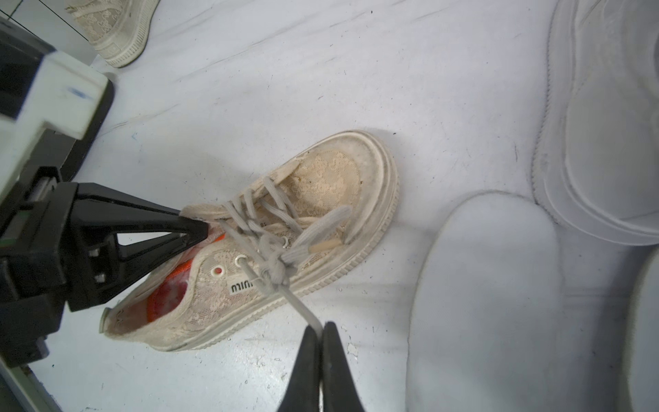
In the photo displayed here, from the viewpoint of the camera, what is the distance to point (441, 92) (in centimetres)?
22.8

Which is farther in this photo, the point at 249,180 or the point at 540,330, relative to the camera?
the point at 249,180

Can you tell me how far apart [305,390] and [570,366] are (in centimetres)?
18.7

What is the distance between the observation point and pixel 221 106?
12.28 inches

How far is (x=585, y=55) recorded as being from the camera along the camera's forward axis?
15.3 cm

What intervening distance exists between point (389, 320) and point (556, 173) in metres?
0.148

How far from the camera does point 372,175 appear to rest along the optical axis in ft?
0.598

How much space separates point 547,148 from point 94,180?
0.530m

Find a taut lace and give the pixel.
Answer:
(299, 307)

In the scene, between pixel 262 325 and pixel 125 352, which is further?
pixel 125 352

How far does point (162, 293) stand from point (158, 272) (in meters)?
0.016

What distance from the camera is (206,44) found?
0.369 m

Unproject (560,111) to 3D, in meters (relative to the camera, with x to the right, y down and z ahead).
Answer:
(0.179, -0.066, 0.171)

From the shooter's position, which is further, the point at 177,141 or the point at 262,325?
the point at 177,141

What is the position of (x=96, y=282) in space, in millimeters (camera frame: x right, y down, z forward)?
(-144, 46, 148)

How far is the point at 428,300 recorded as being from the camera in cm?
17.3

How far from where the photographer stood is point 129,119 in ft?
1.194

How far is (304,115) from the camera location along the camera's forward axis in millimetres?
266
